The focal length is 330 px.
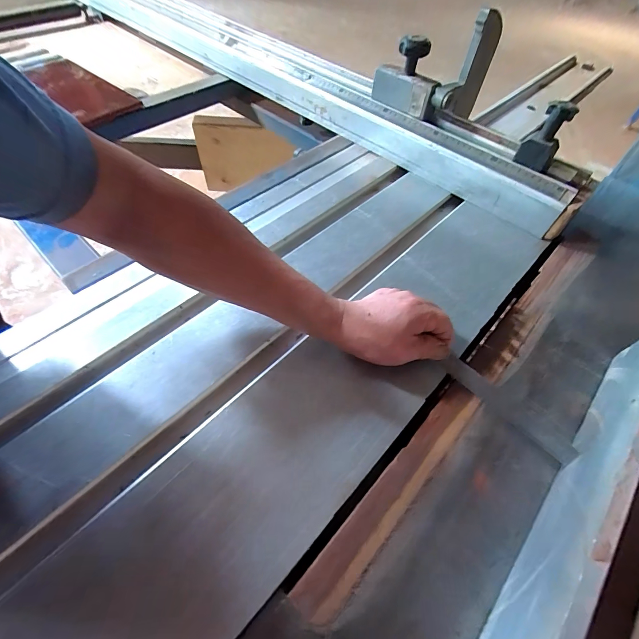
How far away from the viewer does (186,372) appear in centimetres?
34.3

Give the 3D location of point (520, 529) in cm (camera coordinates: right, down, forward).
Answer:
(16.7, 17.4, 27.6)

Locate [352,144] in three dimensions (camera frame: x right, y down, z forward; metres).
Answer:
(0.062, -0.327, 0.622)

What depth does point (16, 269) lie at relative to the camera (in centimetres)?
145.3

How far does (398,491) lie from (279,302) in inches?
7.89

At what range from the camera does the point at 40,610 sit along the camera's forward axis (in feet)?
0.786

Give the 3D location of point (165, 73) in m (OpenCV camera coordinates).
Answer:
(-0.394, -0.629, 0.849)

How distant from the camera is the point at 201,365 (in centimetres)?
34.9

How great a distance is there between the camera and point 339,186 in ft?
1.800

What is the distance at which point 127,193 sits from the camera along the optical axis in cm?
26.0

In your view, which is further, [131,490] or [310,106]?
[310,106]

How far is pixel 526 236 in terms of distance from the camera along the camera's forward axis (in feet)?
1.648

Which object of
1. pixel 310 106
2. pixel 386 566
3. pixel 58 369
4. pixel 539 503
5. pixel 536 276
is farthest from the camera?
pixel 310 106

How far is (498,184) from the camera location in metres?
0.492

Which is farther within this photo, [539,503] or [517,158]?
[517,158]

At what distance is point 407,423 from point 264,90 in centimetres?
73.0

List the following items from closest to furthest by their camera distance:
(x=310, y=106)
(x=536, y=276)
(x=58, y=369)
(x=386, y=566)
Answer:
(x=386, y=566)
(x=58, y=369)
(x=536, y=276)
(x=310, y=106)

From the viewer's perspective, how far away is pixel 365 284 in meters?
0.432

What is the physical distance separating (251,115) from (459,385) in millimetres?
753

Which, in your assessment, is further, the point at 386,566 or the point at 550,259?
the point at 550,259

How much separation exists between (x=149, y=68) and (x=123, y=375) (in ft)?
3.104

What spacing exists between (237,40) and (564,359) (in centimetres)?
82.0

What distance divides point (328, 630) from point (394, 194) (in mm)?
539
